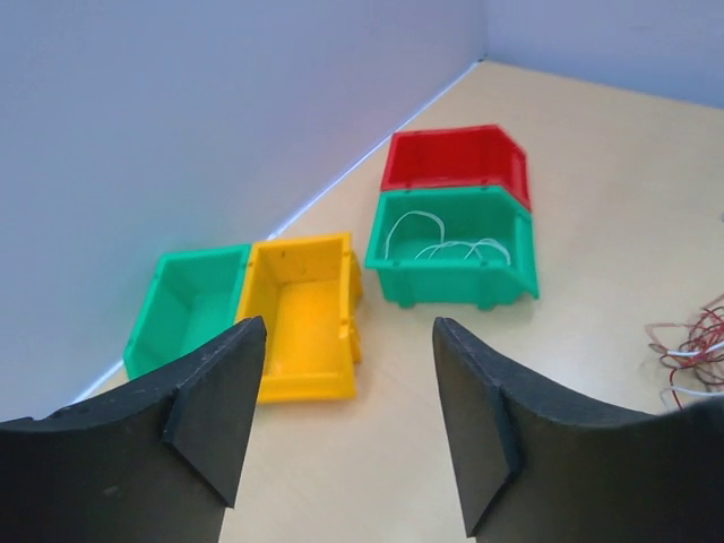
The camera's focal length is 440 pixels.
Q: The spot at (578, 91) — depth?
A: Approx. 71.3 cm.
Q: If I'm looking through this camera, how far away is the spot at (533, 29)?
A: Approx. 75.2 cm.
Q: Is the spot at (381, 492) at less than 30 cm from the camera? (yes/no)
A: No.
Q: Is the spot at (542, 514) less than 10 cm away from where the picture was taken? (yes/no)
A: Yes.
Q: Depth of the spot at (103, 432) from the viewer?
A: Approx. 6.1 cm.
